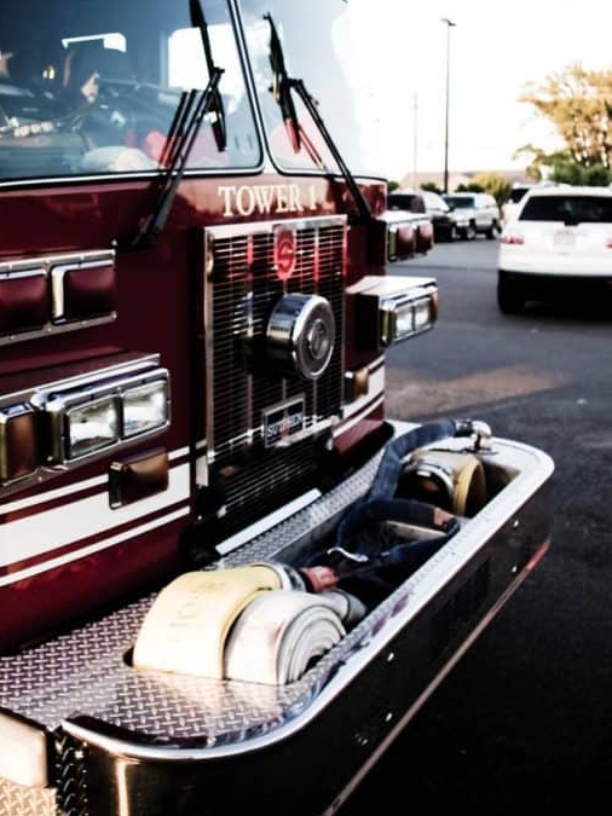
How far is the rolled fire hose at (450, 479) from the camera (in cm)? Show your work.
Endpoints: (405, 483), (486, 483)
Actual size ≈ 26.6 cm
Size in the image = 486 - 405 = 81 px
Focal length ≈ 980 px
Distance from the camera = focal length * actual size / size in the image = 980 * 26.6 / 81 = 321.8 cm
